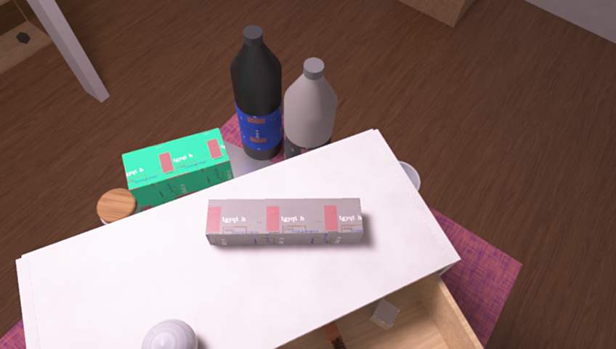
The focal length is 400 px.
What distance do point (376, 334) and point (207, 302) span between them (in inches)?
10.01

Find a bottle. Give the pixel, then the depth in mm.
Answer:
(258, 96), 686 mm

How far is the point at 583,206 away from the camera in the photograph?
1.929 metres

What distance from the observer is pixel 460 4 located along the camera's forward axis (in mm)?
2359

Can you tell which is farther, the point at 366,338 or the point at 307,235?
the point at 366,338

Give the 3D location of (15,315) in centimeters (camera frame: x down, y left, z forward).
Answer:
(55.0, 113.7, 156.9)

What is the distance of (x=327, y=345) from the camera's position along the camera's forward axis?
0.571m

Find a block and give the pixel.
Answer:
(384, 314)

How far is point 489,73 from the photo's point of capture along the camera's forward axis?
2324 mm

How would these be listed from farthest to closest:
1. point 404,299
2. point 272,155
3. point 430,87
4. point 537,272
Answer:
point 430,87, point 537,272, point 272,155, point 404,299

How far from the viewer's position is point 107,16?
2391 mm

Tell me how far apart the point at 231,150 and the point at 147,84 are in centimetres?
151.4

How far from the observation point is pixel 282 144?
2.904 feet

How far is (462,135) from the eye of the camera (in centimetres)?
209.8

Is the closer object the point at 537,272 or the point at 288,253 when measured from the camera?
the point at 288,253

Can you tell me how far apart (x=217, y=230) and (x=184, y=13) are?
7.558 ft

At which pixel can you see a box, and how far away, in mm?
(284, 221), 491 mm

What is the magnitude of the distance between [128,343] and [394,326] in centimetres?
35.6

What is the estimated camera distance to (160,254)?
50.2cm

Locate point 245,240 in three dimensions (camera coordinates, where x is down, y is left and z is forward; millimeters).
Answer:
(81, 77, 499)
